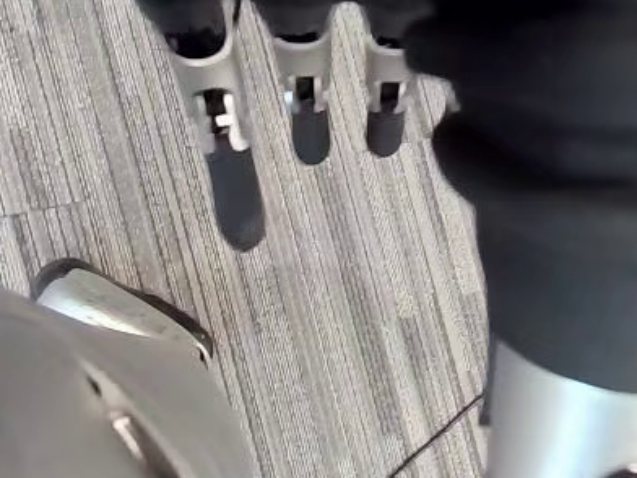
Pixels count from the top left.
Can you tell how far the spot at (400, 72) is from the camera? No need to be exact.
~15 centimeters
Depth to the spot at (515, 283), please. No need to be exact.
~7 centimeters
Range to the spot at (127, 28)? No need to be exact.
~58 centimeters
The spot at (593, 457) is how far from the camera? No need to be exact.
~7 centimeters
Tell me the distance between the camera and the spot at (423, 67). No need to be exact.
~7 centimeters
